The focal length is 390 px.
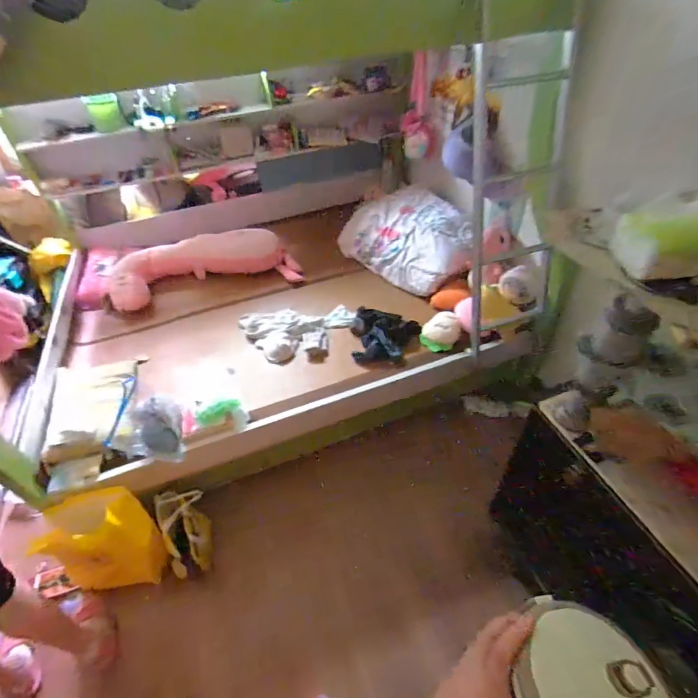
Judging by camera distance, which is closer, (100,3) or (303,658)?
(100,3)

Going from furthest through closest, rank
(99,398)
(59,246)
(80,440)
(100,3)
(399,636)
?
(59,246) → (99,398) → (80,440) → (399,636) → (100,3)

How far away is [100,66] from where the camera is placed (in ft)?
3.016

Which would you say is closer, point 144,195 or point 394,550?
point 394,550

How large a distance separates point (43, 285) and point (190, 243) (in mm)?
947

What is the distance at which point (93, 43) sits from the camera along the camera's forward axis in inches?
34.51

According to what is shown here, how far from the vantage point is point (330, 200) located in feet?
8.044

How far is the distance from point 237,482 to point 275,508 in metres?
0.165

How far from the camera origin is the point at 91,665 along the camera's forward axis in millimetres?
1198

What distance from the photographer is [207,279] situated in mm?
2113

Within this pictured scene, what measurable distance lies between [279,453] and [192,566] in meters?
0.465

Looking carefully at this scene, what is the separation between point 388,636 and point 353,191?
2.217 meters

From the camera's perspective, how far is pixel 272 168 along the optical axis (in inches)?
91.57

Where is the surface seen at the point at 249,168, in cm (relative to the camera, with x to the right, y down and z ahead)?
(-58.7, -106.1, 229.8)

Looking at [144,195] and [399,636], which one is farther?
[144,195]

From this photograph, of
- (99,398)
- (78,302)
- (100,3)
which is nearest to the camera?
(100,3)

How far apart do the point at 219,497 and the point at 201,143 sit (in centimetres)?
181.5

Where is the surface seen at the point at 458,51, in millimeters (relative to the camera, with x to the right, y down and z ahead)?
(485, -1316, 1732)

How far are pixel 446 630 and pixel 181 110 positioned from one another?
239.3 cm

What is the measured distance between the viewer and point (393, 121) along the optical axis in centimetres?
215.9

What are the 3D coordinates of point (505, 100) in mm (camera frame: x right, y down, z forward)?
(604, -956, 1506)

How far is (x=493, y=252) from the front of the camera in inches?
71.26

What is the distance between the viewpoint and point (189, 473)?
1332 millimetres
